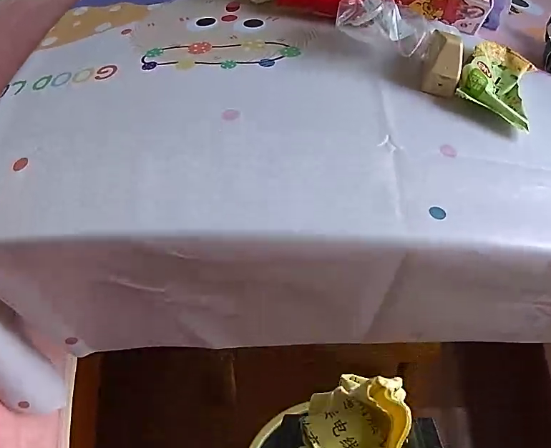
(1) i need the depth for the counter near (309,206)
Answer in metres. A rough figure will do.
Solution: 0.26 metres or so.
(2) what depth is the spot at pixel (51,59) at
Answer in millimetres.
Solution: Its depth is about 376 millimetres.
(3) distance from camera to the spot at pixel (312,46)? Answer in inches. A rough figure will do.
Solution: I'd estimate 14 inches.
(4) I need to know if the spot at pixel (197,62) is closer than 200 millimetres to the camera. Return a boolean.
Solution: false
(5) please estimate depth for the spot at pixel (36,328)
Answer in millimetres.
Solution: Close to 346 millimetres.
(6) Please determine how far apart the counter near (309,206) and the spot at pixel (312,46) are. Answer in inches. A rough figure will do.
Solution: About 7 inches apart.
